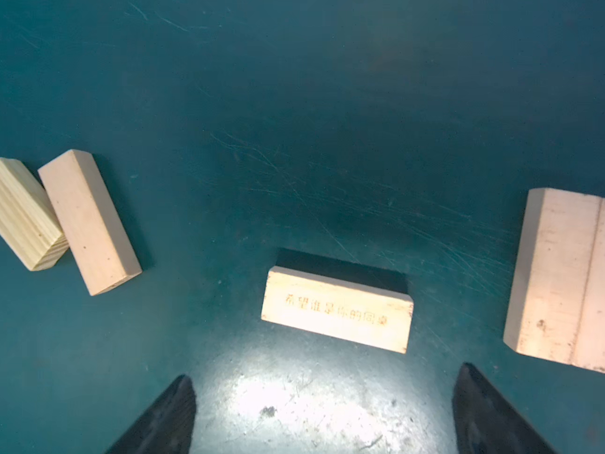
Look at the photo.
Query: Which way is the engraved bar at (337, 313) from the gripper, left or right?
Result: right
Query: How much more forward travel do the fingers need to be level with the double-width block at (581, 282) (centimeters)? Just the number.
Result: 5.3
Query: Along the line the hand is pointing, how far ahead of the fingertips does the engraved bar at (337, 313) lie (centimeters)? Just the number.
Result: 5.8
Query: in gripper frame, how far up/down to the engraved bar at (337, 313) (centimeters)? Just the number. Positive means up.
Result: -2.8
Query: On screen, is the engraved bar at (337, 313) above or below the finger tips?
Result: above
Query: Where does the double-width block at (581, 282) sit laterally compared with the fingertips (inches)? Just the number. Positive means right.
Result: 5.0
